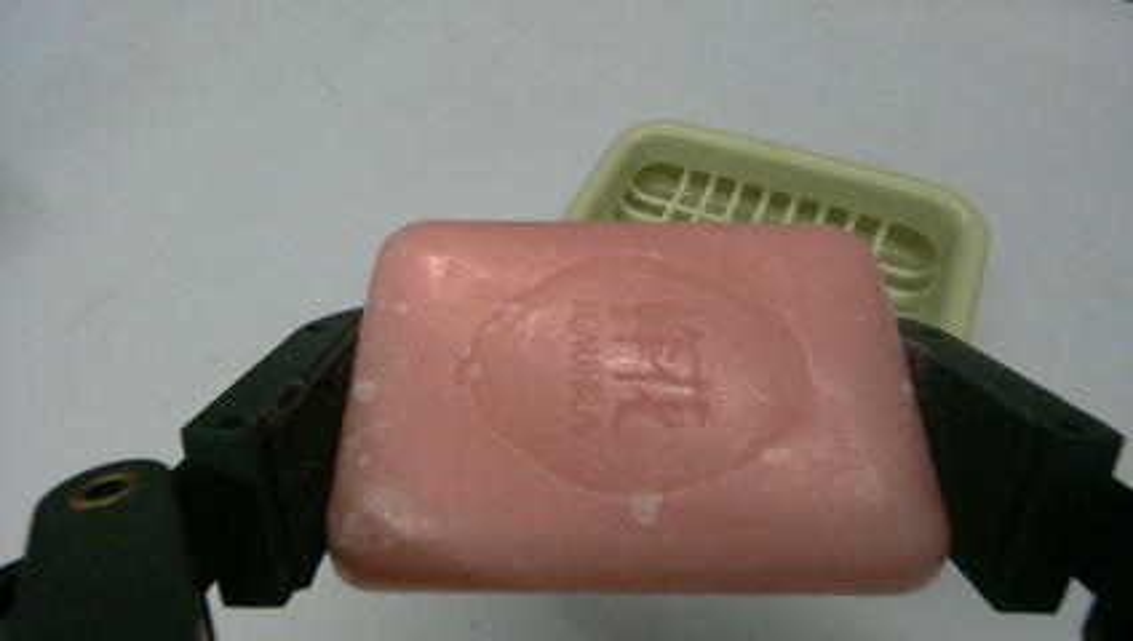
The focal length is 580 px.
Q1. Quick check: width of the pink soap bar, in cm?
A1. Looks like 4.7 cm.

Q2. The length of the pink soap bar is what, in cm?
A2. 7.1 cm end to end.

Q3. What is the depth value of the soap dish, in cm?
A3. That's 21.6 cm.

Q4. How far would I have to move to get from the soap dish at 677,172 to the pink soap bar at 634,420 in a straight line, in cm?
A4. About 16.5 cm apart.

